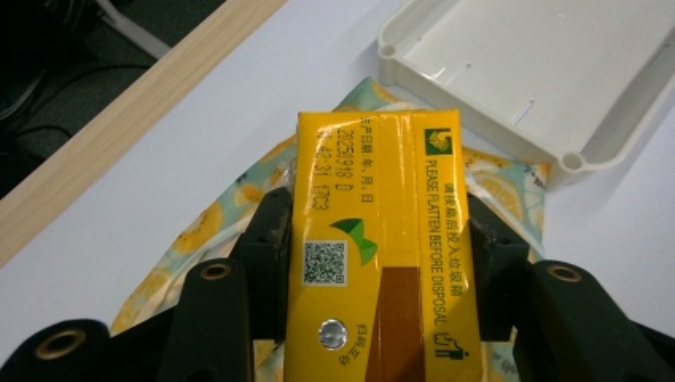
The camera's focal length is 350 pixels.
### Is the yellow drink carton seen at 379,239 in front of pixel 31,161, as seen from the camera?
yes

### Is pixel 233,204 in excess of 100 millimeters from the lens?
yes

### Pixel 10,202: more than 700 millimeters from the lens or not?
no

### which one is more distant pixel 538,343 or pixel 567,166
pixel 567,166

